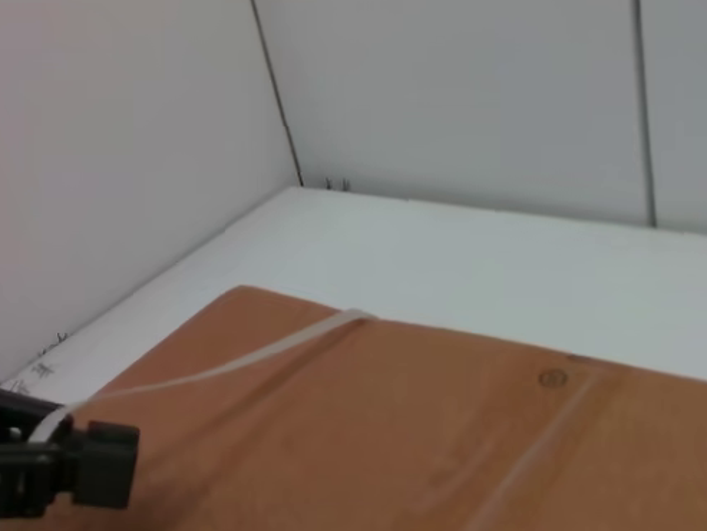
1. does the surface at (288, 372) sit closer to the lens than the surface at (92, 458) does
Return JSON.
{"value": false}
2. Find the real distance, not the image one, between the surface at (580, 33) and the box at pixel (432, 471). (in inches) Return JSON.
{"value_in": 14.7}
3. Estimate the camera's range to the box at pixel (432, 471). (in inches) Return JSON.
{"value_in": 20.3}
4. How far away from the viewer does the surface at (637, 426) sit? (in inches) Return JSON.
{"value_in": 19.9}
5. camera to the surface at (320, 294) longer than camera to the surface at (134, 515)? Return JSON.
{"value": true}
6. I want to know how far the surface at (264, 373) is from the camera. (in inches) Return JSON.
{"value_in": 25.8}
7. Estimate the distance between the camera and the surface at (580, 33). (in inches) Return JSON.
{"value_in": 27.1}
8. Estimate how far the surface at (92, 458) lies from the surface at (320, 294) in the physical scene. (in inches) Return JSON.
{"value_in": 14.3}
